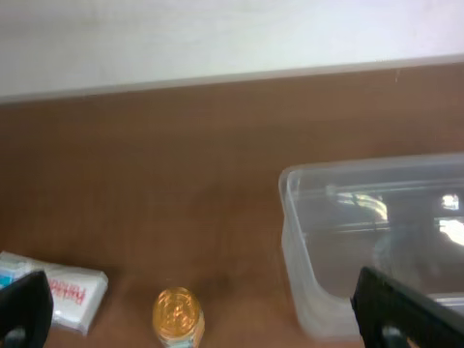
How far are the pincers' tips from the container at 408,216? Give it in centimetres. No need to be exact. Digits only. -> 34
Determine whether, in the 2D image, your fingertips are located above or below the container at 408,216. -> below
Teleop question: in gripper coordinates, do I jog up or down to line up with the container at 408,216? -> down
